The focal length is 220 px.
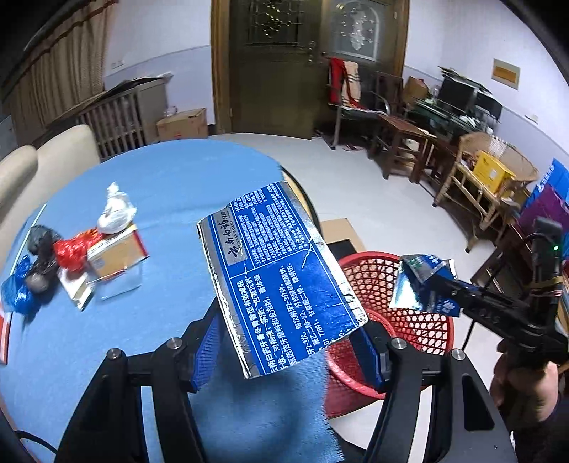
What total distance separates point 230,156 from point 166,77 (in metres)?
2.340

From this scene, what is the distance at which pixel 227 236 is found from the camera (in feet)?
0.417

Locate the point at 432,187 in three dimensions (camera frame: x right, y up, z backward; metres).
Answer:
(1.471, 0.578, -1.745)

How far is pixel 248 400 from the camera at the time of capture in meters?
0.167

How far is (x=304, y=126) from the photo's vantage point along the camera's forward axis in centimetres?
222.7

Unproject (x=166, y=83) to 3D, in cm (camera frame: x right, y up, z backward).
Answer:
(-134.0, 186.2, -173.0)

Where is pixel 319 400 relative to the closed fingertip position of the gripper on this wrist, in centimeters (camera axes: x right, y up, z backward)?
(3.4, -11.1, -3.9)

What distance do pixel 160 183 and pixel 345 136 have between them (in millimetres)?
2541

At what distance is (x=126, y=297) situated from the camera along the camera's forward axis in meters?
0.229

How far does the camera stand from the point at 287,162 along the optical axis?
1.840 m

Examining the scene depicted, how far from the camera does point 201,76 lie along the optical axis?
5.834ft

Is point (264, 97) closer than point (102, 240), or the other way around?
point (102, 240)

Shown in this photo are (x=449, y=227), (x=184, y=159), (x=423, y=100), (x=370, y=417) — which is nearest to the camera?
(x=184, y=159)

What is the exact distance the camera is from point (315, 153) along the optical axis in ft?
6.599

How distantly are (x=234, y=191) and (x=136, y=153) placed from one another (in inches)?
19.45

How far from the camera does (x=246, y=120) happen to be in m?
2.277

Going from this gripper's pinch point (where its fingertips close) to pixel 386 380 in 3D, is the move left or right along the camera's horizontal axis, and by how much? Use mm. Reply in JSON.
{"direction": "right", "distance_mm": 39}

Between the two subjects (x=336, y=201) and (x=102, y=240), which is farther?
(x=336, y=201)

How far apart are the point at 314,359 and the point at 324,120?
2.659 m

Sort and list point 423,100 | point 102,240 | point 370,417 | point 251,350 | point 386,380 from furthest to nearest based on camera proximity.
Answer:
point 423,100
point 370,417
point 102,240
point 251,350
point 386,380

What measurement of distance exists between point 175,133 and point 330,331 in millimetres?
2386

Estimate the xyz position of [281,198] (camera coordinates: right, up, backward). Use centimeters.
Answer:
(-0.1, 3.0, -13.6)

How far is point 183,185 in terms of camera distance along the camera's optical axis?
404mm

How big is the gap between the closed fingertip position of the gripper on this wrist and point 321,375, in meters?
0.114

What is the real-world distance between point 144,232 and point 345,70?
257.6 cm

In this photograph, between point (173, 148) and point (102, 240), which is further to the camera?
point (173, 148)

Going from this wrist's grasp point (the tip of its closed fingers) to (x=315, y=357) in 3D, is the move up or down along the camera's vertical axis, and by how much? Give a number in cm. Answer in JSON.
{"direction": "down", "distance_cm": 7.7}
